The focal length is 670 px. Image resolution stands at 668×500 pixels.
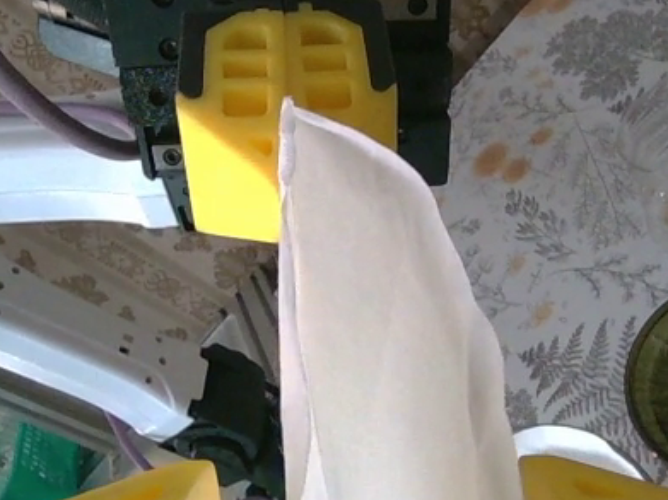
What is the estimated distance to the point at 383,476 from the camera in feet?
0.296

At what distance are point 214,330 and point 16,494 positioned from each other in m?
0.320

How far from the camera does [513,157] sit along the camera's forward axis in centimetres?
61.6

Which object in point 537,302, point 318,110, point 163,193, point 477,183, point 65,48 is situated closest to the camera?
point 318,110

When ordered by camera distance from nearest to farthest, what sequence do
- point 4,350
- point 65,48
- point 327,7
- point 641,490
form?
point 641,490
point 327,7
point 65,48
point 4,350

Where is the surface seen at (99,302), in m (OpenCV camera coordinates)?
(-0.281, 0.063, 0.814)

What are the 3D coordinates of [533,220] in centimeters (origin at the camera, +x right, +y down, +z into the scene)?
(16.9, -2.5, 55.6)

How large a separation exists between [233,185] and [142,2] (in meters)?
0.073

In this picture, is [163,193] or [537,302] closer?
[163,193]

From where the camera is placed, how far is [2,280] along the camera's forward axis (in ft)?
1.418

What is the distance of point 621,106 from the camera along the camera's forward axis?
0.550 metres

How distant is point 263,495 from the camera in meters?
0.615

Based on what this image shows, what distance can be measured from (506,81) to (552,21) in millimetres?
80

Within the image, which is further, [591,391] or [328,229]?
[591,391]

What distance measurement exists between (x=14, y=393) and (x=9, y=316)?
13.50 inches

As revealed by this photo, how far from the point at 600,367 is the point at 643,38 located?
31.4cm

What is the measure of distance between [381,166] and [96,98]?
0.909ft

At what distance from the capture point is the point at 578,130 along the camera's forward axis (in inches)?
22.56

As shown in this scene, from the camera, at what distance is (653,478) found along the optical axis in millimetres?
378

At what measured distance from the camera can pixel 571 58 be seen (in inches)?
24.80

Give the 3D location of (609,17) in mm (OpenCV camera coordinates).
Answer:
(264, -223, 622)

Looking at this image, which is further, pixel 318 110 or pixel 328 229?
pixel 318 110

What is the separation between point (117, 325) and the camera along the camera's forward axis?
47.8 cm
